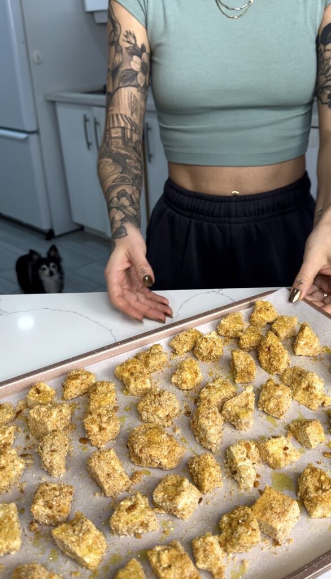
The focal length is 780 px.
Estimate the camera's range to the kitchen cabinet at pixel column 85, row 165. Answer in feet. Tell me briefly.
About 10.7 feet.
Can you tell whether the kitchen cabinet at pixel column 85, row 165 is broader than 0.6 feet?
Yep
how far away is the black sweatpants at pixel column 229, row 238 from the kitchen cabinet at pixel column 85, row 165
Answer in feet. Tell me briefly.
I'd say 5.6 feet.
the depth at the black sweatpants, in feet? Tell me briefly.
Estimated at 5.4 feet.
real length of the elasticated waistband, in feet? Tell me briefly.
1.0 feet, roughly.
